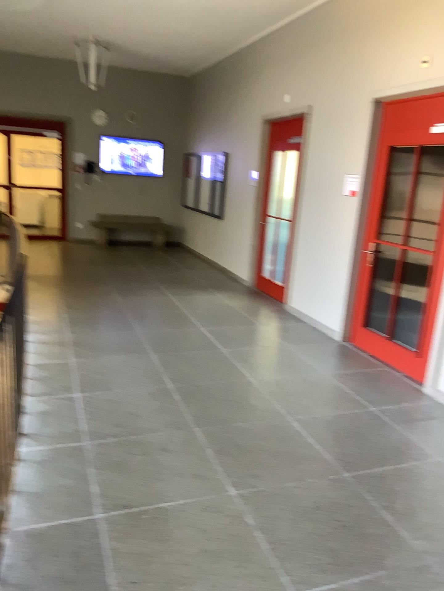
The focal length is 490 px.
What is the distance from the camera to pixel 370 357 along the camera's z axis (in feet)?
15.2

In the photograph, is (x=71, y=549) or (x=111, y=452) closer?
(x=71, y=549)

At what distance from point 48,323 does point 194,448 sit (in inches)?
98.9

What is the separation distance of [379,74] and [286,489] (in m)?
3.65

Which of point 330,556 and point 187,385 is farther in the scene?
point 187,385

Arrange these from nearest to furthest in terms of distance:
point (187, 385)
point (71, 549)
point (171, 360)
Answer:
point (71, 549)
point (187, 385)
point (171, 360)

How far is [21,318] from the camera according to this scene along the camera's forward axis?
10.9 ft

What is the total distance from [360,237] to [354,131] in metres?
1.06

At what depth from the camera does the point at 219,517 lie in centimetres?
237

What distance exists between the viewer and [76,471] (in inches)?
103

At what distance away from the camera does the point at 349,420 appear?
11.3ft

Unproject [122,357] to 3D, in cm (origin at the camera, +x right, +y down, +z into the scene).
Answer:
(-84, 59, 421)

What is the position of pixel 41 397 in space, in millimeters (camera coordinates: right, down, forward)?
(-1239, 747, 3393)

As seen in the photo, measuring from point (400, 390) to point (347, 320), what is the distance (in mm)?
1080

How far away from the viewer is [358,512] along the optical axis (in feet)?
8.17

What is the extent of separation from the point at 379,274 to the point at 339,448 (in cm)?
207

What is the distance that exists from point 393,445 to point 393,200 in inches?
88.0

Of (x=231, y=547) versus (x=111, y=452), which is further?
(x=111, y=452)

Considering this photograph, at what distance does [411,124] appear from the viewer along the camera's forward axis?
4195 millimetres

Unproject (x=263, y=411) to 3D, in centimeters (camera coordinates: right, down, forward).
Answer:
(30, 86, 348)

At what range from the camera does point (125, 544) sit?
216 centimetres

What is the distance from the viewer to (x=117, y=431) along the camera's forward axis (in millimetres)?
3047

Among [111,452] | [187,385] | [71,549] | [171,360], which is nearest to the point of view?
[71,549]
